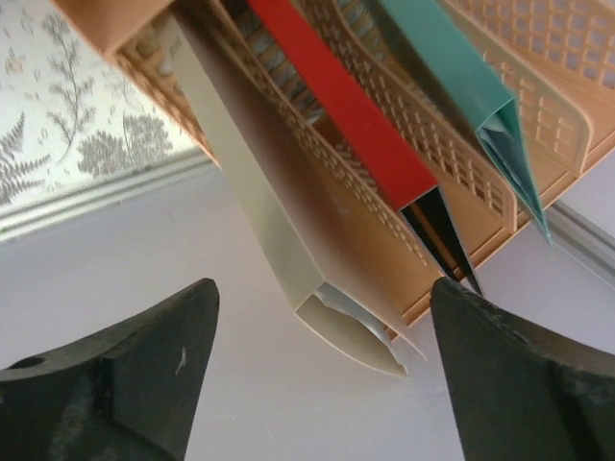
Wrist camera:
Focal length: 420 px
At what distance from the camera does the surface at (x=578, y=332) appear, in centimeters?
Close to 38.9 centimeters.
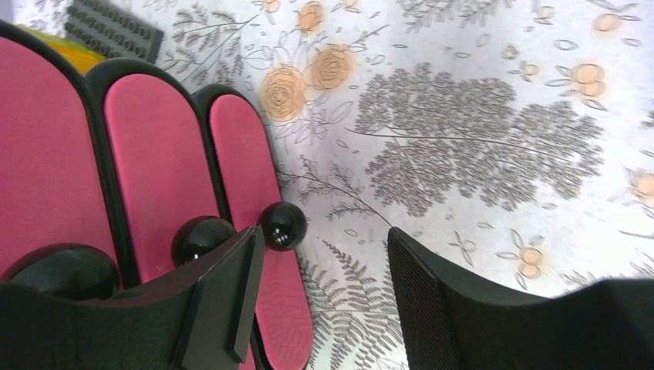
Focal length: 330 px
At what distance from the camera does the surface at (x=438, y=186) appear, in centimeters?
Close to 19.6 centimeters.
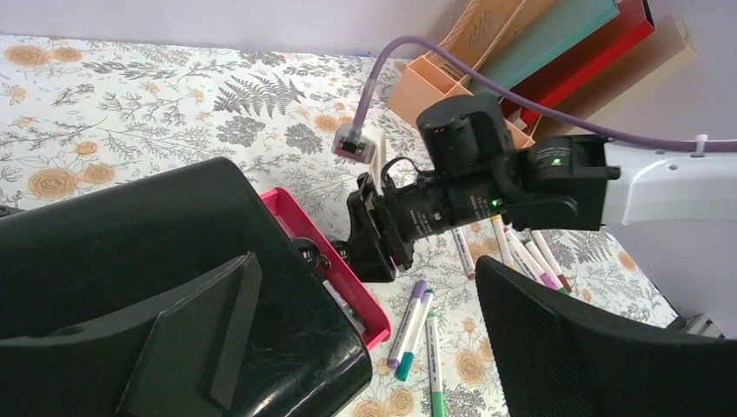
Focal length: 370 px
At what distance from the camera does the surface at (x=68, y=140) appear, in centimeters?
Close to 41.9 centimeters.
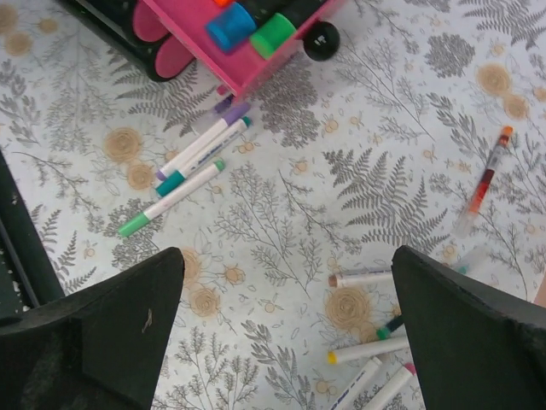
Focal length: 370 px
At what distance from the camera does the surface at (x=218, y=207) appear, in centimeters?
Close to 38.7 centimeters.
